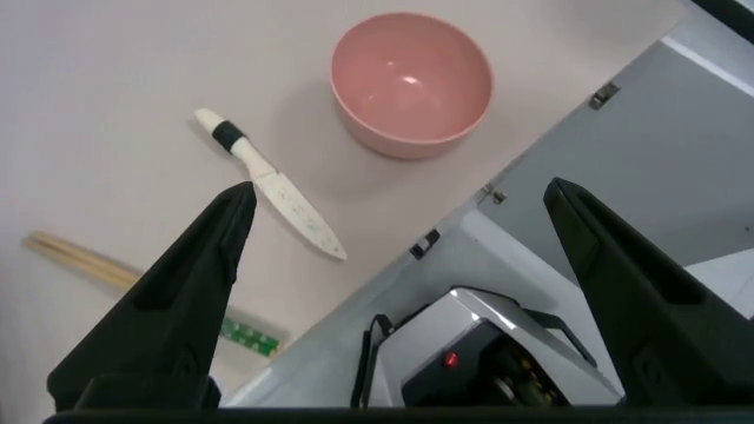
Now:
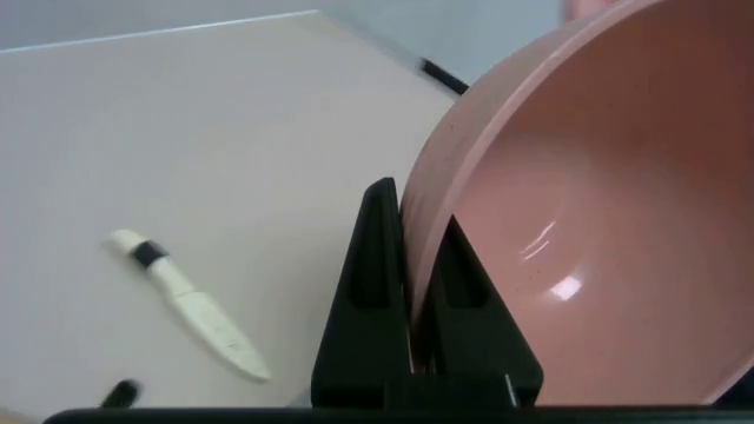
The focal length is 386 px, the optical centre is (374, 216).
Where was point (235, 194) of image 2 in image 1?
[309, 67]
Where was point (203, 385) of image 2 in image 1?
[287, 261]
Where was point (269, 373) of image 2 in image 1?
[345, 254]
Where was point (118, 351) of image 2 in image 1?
hidden
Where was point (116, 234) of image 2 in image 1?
[197, 114]
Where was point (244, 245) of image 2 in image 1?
[320, 125]
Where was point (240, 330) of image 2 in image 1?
[319, 212]
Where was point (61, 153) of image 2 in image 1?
[140, 27]
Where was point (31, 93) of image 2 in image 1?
out of view
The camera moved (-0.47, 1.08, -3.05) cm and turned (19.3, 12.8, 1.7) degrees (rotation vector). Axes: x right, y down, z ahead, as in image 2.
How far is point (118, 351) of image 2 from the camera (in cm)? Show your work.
Same point in image 1: hidden, so can't triangulate
Estimated depth ≈ 31.8 cm
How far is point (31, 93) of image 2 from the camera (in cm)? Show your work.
Same point in image 1: out of view, so can't triangulate
Estimated depth ≈ 48.8 cm
